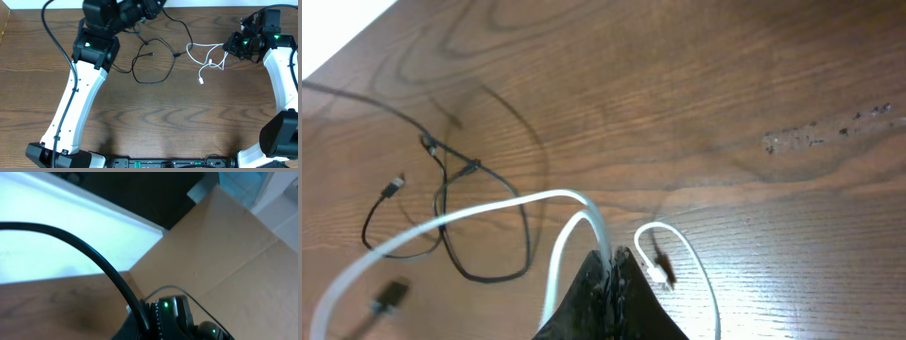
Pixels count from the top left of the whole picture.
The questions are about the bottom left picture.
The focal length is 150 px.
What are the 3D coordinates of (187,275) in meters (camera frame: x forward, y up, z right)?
(0.885, -0.109, 0.215)

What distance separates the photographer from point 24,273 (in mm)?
498

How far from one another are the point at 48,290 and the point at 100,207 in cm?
37.2

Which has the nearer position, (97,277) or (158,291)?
(97,277)

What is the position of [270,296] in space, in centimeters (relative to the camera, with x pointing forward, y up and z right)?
(70.5, -18.9, 56.6)

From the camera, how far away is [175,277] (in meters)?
0.917

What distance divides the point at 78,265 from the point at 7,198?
38.6 cm

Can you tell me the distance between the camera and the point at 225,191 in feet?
2.589

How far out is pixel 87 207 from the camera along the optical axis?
1.487 feet

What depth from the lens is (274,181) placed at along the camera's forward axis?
1647 mm

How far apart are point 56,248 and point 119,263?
422mm

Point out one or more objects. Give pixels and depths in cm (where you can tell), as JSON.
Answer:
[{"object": "cardboard box", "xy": [223, 246], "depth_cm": 79.4}, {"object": "thick black arm wire", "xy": [93, 256]}]

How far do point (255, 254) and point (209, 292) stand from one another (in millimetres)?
294

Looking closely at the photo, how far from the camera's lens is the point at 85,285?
0.711 metres

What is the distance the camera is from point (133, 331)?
61 millimetres

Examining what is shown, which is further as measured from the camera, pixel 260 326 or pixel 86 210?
pixel 260 326

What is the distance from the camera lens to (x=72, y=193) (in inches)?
15.71

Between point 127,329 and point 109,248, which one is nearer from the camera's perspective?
point 127,329
